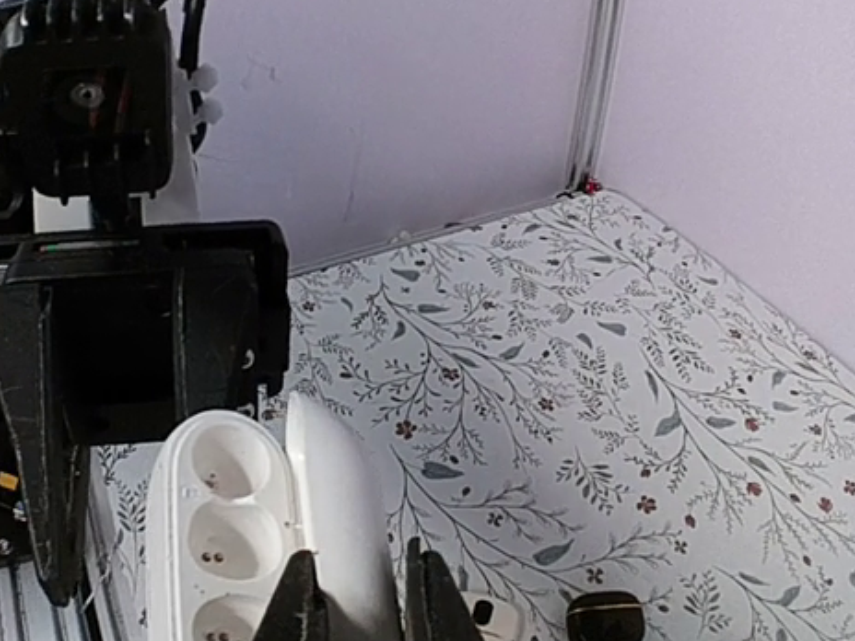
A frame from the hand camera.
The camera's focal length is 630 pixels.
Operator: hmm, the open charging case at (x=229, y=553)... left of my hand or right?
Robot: left
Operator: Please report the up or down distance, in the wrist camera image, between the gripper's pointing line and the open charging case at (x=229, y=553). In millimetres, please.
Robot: up 2
